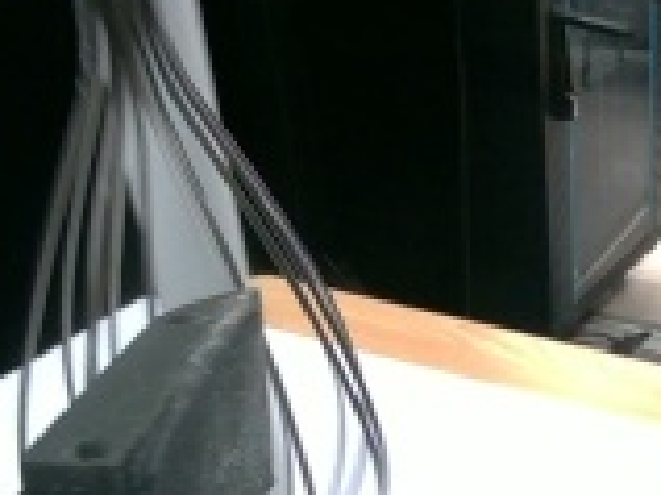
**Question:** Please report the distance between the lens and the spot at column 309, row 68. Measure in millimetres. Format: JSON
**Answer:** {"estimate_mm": 1697}

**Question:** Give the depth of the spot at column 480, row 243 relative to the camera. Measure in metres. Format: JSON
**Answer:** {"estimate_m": 1.709}

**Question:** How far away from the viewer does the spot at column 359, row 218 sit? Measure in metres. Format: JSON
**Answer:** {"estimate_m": 1.778}

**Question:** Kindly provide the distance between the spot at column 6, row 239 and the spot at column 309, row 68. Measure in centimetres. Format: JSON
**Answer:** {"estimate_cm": 60.9}

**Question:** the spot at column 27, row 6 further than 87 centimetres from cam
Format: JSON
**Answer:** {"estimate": true}

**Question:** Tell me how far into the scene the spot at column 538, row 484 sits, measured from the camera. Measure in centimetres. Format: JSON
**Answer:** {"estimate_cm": 41.9}

